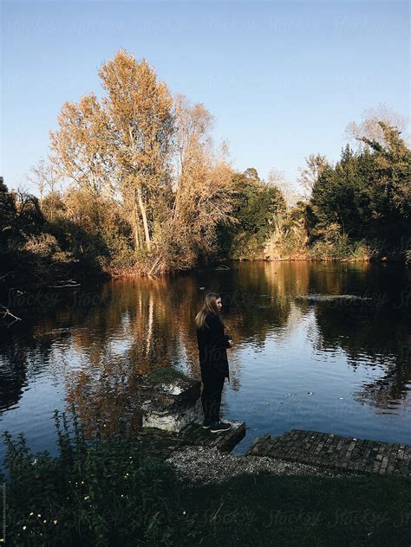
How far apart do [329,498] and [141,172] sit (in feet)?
138

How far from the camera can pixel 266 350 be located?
1599 centimetres

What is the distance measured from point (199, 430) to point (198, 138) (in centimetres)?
4387

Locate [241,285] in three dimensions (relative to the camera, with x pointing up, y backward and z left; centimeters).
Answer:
(-90, -3469, -278)

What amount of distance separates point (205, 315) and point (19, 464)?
13.5 ft

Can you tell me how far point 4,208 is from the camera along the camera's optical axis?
90.0 feet

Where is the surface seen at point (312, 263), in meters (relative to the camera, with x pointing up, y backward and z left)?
(1.20, -53.81, -12.84)

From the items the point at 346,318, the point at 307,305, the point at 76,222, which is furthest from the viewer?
the point at 76,222

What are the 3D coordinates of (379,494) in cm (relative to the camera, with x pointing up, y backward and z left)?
(-274, -556, -215)

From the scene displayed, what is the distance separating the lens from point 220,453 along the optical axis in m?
7.30

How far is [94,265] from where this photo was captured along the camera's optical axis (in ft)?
142

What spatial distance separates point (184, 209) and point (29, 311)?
79.8 feet

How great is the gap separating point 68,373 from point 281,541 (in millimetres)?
10506

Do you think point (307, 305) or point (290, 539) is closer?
point (290, 539)

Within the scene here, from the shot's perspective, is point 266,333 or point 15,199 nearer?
point 266,333

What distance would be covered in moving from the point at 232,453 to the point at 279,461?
3.66 feet

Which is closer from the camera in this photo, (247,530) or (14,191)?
(247,530)

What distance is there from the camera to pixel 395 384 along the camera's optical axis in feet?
39.1

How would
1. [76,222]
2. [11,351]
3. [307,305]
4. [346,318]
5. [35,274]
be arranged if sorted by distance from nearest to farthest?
1. [11,351]
2. [346,318]
3. [307,305]
4. [35,274]
5. [76,222]

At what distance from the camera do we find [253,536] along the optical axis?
192 inches

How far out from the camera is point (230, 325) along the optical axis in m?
20.1

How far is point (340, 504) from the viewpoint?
5.41 meters

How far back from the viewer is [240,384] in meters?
12.4
